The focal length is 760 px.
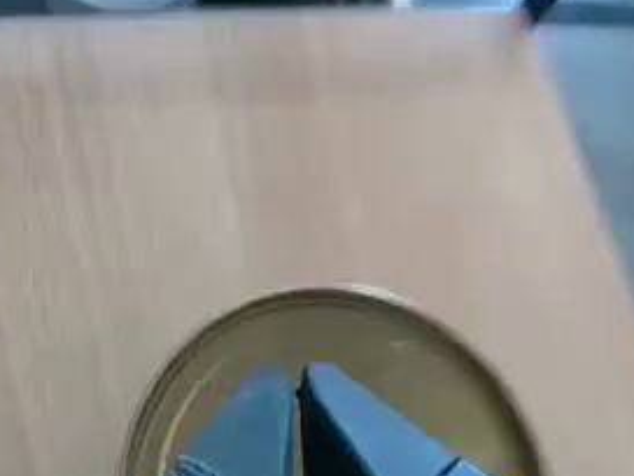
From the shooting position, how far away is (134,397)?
0.17 m

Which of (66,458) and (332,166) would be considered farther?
(332,166)

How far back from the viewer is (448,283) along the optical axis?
210 millimetres

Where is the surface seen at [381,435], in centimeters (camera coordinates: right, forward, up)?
(0.7, 8.1, -2.1)

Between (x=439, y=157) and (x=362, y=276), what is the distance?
4.7cm

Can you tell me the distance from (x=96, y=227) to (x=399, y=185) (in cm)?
8.5

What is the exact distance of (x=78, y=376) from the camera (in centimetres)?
17.2

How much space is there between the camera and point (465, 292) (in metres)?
0.21

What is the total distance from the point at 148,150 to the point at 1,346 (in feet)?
0.21

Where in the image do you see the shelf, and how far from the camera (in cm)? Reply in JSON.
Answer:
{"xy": [78, 162], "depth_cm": 19.6}

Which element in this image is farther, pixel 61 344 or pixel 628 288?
pixel 628 288

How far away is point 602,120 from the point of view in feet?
5.27

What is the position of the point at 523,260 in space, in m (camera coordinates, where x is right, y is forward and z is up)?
(0.057, 0.220, -0.007)

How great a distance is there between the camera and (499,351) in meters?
0.20

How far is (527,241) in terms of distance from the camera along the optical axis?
22.3 cm

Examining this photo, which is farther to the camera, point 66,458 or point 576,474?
point 576,474

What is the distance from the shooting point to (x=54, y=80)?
0.673ft

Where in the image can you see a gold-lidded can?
[409, 367]
